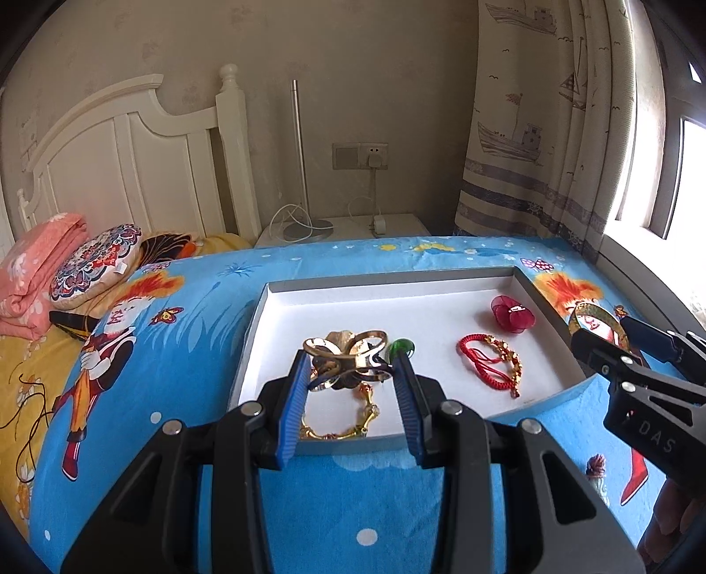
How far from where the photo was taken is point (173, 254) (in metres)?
0.67

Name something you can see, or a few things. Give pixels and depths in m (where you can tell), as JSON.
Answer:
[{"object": "white headboard", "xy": [133, 168], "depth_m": 0.663}, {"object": "gold butterfly-shaped clip", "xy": [347, 360], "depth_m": 0.117}, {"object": "grey tray", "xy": [388, 281], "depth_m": 0.287}, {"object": "red cord bracelet", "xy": [492, 362]}]

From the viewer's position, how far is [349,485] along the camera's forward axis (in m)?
0.14

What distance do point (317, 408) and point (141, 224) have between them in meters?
1.04

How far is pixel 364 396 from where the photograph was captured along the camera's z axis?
19.6 cm

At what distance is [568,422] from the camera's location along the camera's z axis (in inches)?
6.07

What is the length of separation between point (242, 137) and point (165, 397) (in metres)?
0.76

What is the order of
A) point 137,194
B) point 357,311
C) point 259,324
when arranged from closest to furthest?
point 259,324
point 357,311
point 137,194

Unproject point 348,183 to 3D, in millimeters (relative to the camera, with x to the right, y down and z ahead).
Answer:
(-10, -351, 845)

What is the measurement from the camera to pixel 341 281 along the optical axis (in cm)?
28.4

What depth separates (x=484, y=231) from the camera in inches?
23.87

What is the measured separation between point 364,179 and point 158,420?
848 mm

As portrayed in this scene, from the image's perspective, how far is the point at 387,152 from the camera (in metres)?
0.80

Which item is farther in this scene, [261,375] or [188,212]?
[188,212]

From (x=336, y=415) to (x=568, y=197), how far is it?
0.58 m

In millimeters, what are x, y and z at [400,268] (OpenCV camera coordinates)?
(63, -29, 346)

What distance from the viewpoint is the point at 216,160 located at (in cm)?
73.1

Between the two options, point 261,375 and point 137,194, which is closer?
point 261,375
